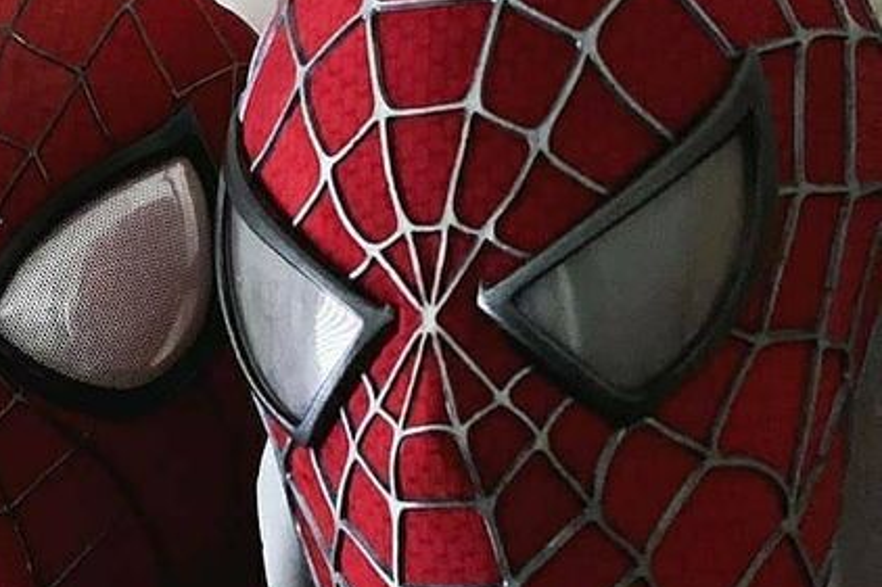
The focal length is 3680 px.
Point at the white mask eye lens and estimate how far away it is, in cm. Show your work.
Position in the image: (648, 276)
Edge pixels: (571, 354), (747, 170)
Size in pixels = sqrt((747 - 571)**2 + (354 - 170)**2) = 255 px
True size ~ 7.3 cm
Depth = focal length * true size / size in pixels = 3680 * 7.3 / 255 = 105.3 cm
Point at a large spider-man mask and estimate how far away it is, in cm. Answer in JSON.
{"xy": [34, 368], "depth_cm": 120.1}
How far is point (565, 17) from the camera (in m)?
1.062
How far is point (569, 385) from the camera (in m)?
1.057
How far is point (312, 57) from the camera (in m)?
1.108
